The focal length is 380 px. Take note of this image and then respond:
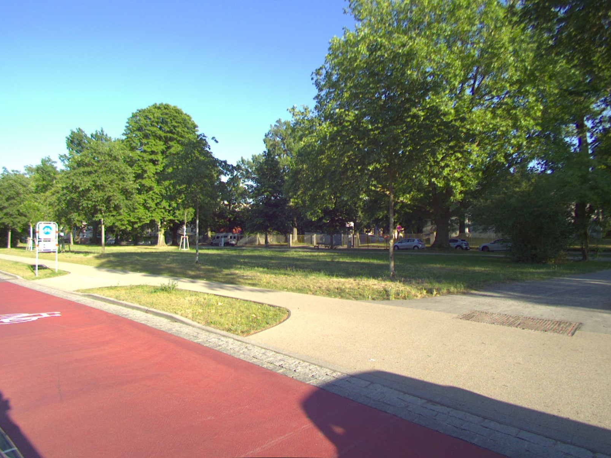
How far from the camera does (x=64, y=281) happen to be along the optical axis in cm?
1326

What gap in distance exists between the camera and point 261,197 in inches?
1727

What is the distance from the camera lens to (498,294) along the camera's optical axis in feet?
28.8

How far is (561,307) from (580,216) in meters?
14.9

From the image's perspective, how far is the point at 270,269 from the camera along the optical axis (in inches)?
583

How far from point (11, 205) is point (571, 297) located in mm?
51640

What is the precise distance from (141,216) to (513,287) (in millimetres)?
45254

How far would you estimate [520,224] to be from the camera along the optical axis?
1774 cm

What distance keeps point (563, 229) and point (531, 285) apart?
7.53 meters

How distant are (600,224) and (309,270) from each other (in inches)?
575

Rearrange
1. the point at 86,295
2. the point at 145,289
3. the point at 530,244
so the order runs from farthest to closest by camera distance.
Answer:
the point at 530,244, the point at 145,289, the point at 86,295

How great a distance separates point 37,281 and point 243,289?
897 cm

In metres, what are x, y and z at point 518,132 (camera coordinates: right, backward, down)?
(12.16, -22.75, -5.39)

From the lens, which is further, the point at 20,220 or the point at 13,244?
the point at 13,244

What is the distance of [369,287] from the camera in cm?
955

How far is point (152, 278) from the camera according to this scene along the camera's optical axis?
1307cm

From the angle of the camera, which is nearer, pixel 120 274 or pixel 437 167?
pixel 437 167

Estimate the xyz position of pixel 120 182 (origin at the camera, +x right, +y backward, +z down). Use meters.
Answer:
(-11.75, -23.50, -2.87)

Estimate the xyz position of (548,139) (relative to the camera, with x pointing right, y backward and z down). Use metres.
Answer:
(15.34, -25.23, -5.50)

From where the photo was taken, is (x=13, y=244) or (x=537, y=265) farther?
(x=13, y=244)

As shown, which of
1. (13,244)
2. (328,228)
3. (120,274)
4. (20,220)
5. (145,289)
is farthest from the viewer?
(13,244)

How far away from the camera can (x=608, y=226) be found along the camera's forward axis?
18715mm

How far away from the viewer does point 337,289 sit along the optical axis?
31.6 feet
